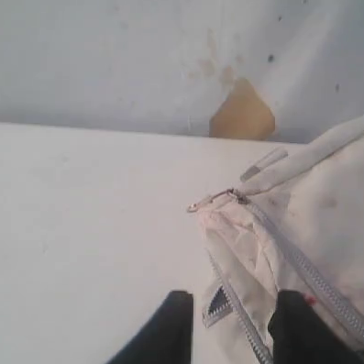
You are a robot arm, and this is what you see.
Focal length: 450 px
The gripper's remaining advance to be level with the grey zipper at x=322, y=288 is 224 mm.
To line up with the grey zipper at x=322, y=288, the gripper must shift right.
